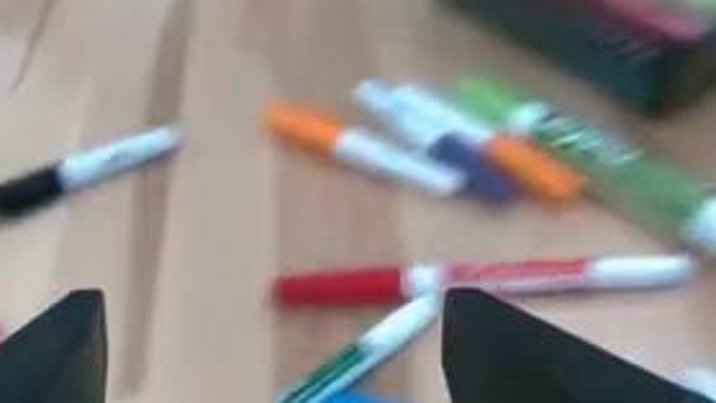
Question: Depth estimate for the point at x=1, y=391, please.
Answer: ~0.072 m

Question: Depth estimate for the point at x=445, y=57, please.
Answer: ~0.385 m

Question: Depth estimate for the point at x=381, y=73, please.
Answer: ~0.379 m

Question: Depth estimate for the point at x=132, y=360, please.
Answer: ~0.280 m

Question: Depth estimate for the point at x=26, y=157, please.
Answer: ~0.350 m

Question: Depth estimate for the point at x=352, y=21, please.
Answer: ~0.407 m

